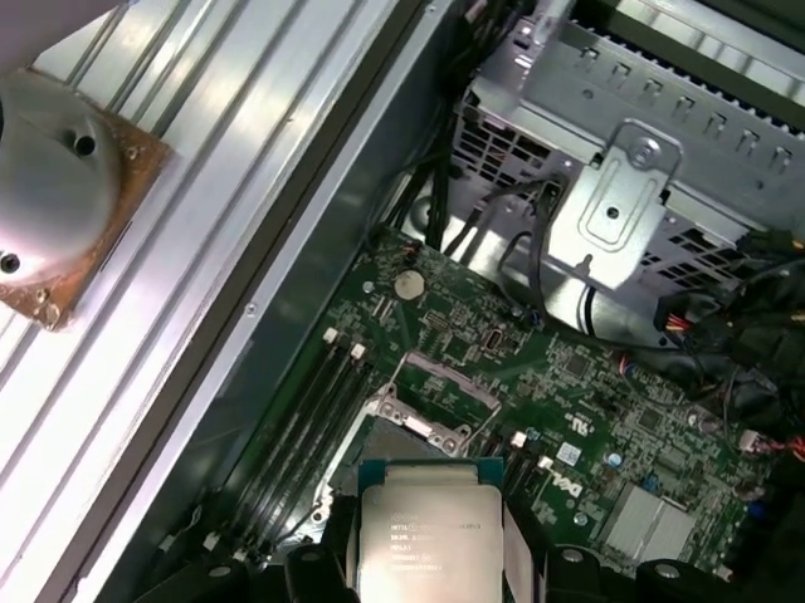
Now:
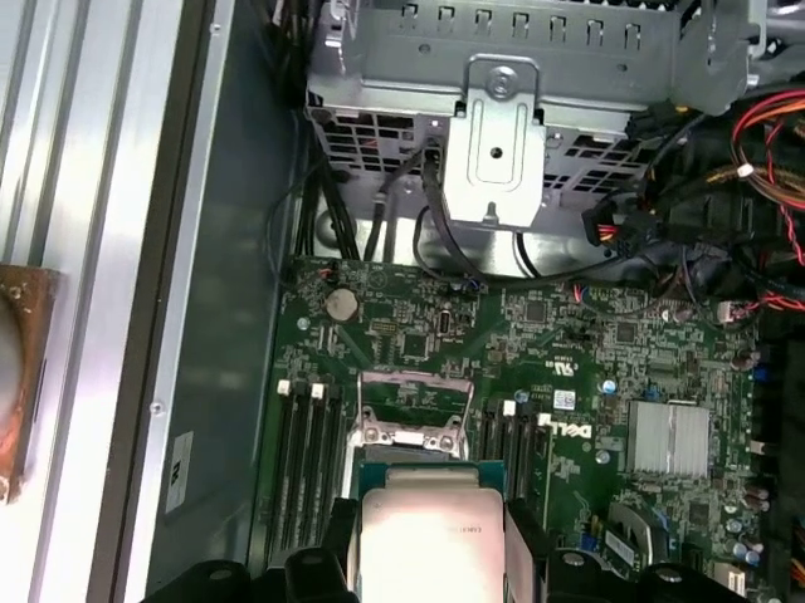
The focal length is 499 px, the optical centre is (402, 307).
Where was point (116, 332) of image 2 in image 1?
[201, 224]
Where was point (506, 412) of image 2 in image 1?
[514, 442]
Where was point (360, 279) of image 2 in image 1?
[434, 269]
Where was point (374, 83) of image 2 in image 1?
[531, 106]
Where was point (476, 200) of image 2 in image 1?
[576, 246]
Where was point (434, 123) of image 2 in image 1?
[567, 163]
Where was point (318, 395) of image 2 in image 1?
[357, 354]
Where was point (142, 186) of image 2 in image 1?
[276, 106]
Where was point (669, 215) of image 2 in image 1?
[742, 333]
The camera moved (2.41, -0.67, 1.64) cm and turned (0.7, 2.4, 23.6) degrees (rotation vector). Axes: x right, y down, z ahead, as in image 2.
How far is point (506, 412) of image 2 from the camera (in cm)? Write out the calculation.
Same point in image 1: (514, 442)
Lens distortion: small
Without the rotation = (514, 442) rotated by (-0.7, -2.4, -23.6) degrees = (538, 395)
Parallax in x = 538 - 506 = 32 px
Pixels from centre = 538 - 402 = 136 px
Depth = (focal length · move right - pixels from centre · move ahead) / parallax = (499 · 2.41 - 136 · 1.64) / 32 = (1202.59 - 223.04) / 32 = 979.55 / 32 = 30.6 cm
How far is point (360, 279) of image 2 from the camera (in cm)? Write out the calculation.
Same point in image 1: (434, 269)
Lens distortion: small
Without the rotation = (434, 269) rotated by (-0.7, -2.4, -23.6) degrees = (397, 270)
Parallax in x = 397 - 360 = 37 px
Pixels from centre = 397 - 402 = -5 px
Depth = (focal length · move right - pixels from centre · move ahead) / parallax = (499 · 2.41 - (-5) · 1.64) / 37 = (1202.59 - (-8.2)) / 37 = 1210.79 / 37 = 32.7 cm
